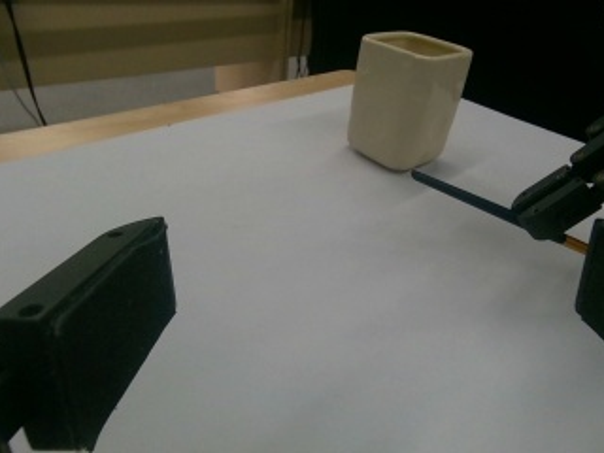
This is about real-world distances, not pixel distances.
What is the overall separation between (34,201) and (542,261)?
377mm

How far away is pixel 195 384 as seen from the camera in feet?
0.663

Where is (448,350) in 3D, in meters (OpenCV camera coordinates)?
(0.084, 0.071, 0.228)

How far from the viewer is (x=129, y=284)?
0.077 metres

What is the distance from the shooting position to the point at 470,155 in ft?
1.411

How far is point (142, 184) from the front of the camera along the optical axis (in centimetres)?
33.7

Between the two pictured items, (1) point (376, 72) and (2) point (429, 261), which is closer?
(2) point (429, 261)

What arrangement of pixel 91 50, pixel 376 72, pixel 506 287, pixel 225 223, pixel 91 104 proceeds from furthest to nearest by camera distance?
pixel 91 104 > pixel 91 50 > pixel 376 72 > pixel 225 223 > pixel 506 287

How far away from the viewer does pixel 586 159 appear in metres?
0.223

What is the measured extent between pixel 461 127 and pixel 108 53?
4.492 feet

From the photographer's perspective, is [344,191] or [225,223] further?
[344,191]

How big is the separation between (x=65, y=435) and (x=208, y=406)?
141 mm

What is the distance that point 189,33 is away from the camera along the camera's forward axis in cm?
158.7

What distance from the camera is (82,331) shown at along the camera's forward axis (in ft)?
0.212

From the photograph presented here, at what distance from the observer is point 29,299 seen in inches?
2.49

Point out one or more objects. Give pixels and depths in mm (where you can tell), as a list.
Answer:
- stick [461, 193]
- cup [410, 100]: 341 mm

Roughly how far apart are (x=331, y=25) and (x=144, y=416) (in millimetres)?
1546

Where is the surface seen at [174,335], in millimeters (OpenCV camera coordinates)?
(-67, 58, 224)
